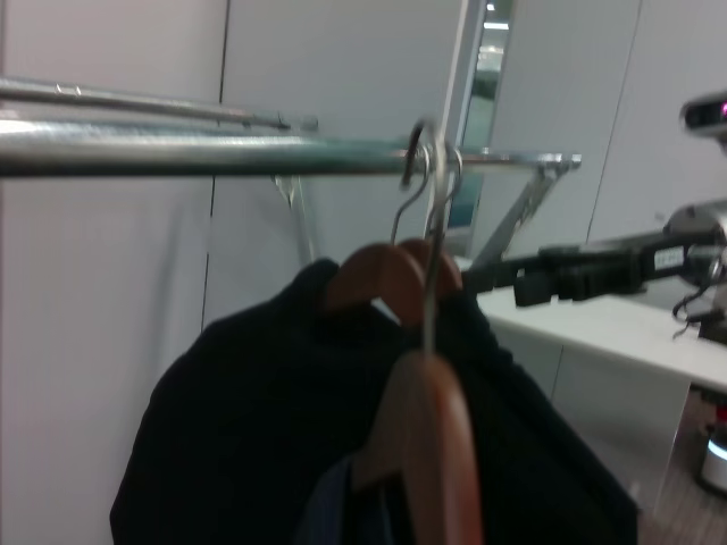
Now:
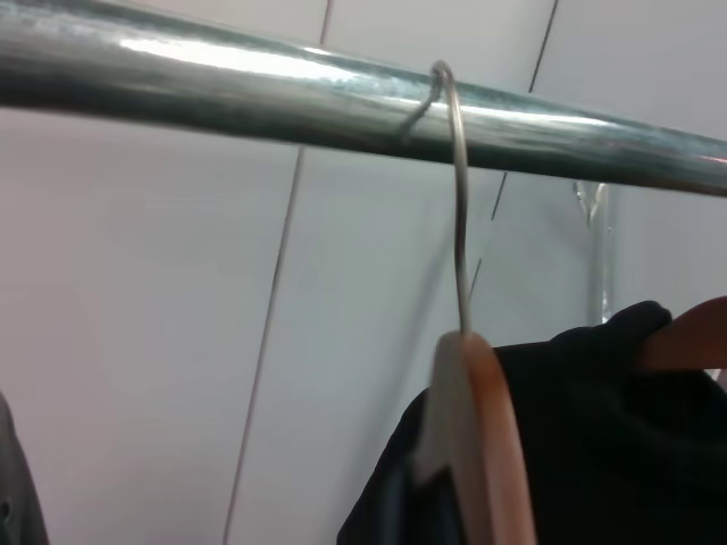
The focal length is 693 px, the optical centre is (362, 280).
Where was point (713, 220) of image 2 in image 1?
[385, 190]
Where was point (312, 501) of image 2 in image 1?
[81, 521]
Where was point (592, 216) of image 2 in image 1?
[291, 200]
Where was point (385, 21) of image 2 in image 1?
[64, 39]
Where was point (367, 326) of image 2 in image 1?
[105, 336]
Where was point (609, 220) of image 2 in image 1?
[306, 201]
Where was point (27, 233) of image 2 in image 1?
out of view
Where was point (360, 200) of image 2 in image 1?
[72, 214]
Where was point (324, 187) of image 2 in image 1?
[30, 207]
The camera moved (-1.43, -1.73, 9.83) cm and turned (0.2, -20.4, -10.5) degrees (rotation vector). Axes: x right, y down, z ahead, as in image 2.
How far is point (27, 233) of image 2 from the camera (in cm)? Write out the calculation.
Match in image 1: out of view, so can't triangulate
Depth ≈ 71.0 cm
